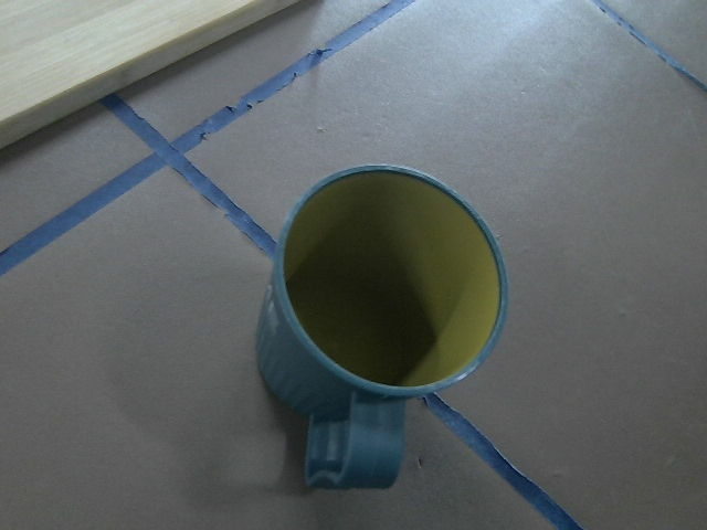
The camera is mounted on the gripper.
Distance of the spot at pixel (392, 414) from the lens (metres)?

0.164

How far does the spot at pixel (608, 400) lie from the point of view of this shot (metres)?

0.286

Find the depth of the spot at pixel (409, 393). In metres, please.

0.156

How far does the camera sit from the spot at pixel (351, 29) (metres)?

0.355

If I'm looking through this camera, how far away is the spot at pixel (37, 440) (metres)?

0.206

